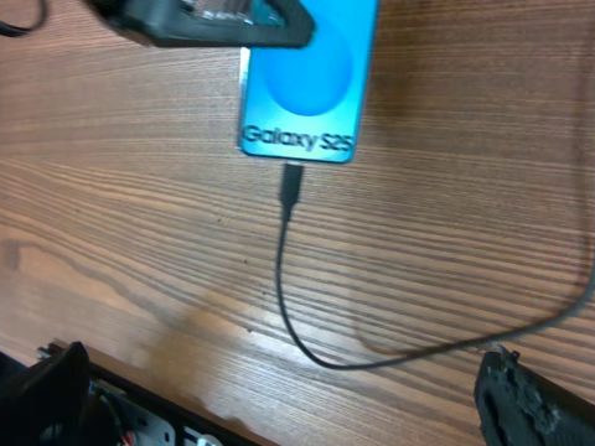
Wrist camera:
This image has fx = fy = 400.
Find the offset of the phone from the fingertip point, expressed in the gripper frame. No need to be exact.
Right: 1 centimeter, up: 5 centimeters, forward: 16 centimeters.

